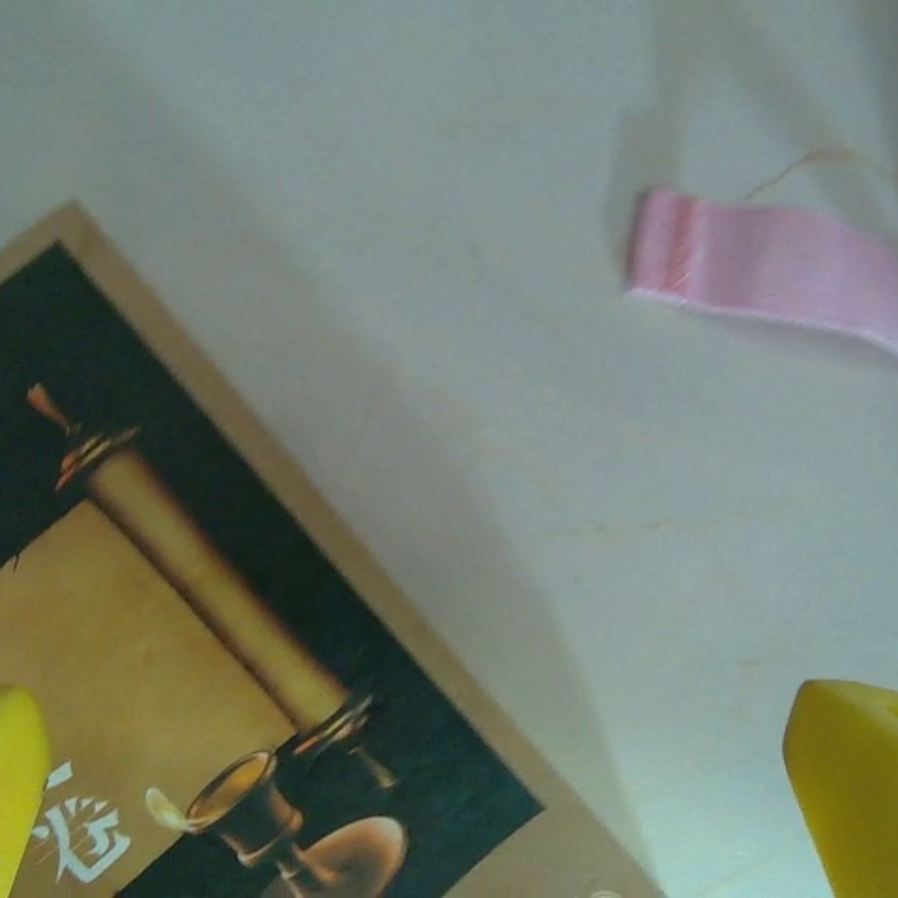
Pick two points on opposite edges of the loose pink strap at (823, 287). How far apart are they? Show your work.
Physical size: about 2.9 cm
Endpoints: (812, 329), (841, 222)
Apparent size = sqrt((841 - 812)^2 + (329 - 222)^2) = 111 px
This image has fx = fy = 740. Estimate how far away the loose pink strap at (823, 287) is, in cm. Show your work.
Distance from the camera = focal length * physical size / apparent size = 740 * 2.9 / 111 = 19.3 cm
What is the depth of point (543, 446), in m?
0.166
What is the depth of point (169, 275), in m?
0.151
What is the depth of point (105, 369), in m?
0.130
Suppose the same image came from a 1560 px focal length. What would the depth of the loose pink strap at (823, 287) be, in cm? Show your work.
Distance from the camera = focal length * physical size / apparent size = 1560 * 2.9 / 111 = 40.8 cm
